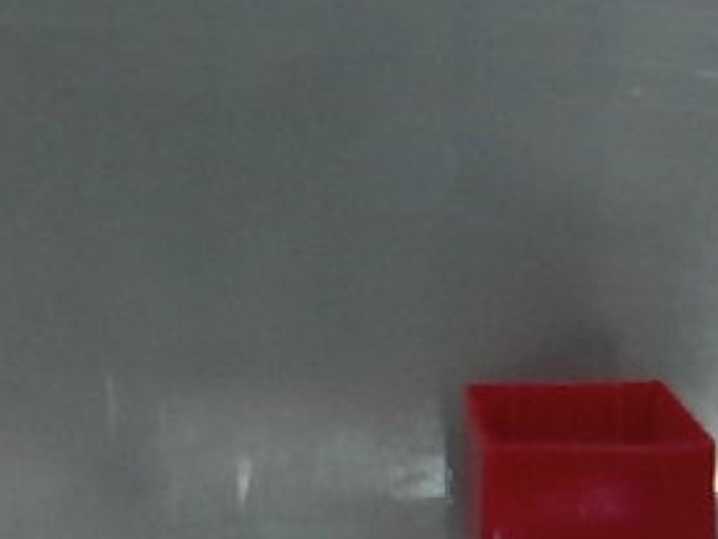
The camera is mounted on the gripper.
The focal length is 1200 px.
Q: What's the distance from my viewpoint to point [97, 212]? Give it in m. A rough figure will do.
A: 0.19m
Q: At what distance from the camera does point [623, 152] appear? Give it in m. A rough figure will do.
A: 0.18m
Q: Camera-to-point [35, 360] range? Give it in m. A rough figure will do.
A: 0.19m
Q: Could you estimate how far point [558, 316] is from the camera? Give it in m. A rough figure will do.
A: 0.19m
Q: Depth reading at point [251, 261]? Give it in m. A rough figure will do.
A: 0.19m
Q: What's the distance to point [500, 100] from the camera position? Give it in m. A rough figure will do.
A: 0.18m
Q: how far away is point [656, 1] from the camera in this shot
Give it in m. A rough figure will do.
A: 0.18m
